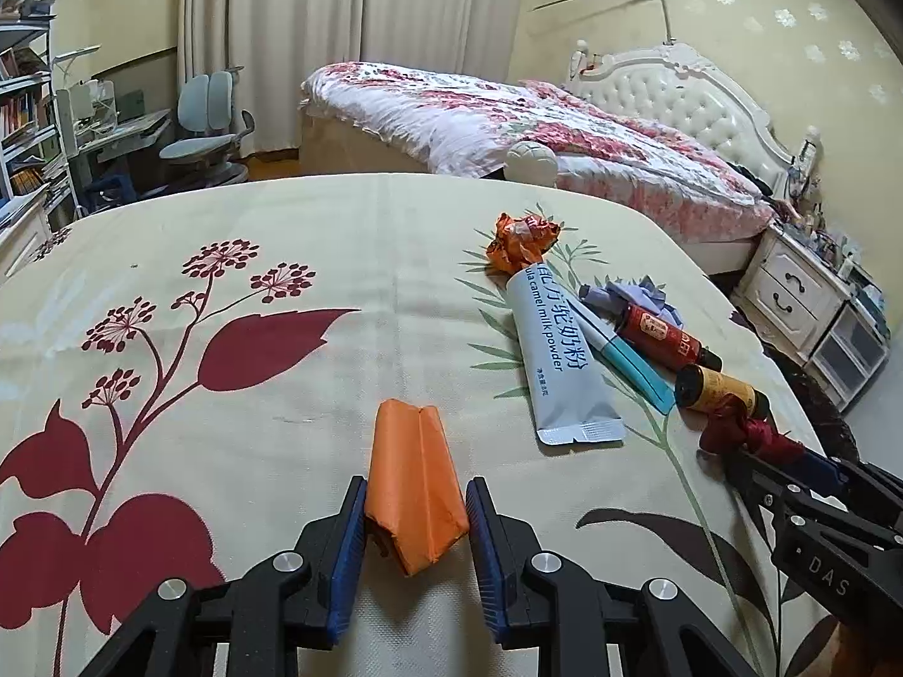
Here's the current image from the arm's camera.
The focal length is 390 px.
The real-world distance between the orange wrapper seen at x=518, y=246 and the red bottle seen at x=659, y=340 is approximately 0.098 m.
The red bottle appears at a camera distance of 0.186 m.
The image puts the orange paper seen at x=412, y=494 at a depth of 0.105 m.
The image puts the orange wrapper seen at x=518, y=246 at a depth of 0.214 m.
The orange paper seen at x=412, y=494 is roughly 0.027 m across.
